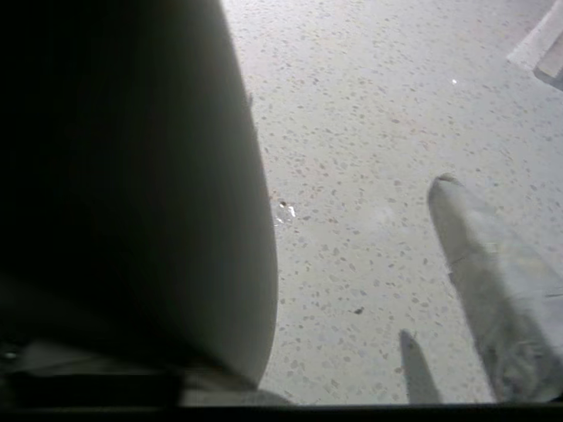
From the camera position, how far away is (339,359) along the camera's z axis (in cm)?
18.3

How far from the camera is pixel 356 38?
28.2 centimetres

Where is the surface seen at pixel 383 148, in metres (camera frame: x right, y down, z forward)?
(0.065, -0.040, 0.240)

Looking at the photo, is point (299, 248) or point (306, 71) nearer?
point (299, 248)

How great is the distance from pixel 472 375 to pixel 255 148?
17.1 centimetres

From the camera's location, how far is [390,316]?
19.4 cm

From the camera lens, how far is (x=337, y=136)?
0.243 metres

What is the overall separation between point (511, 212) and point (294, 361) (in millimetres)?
155

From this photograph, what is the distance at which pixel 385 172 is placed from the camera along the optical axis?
23.2cm

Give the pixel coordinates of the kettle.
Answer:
(78, 176)

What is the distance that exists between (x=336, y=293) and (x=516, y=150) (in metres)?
0.156

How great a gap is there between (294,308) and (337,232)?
0.049 m

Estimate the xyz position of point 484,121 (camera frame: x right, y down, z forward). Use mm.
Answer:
(136, -60, 253)

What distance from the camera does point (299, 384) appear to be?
6.99 inches

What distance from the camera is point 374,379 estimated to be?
18.0 centimetres

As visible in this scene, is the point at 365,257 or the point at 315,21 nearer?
the point at 365,257

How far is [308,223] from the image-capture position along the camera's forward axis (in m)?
0.214
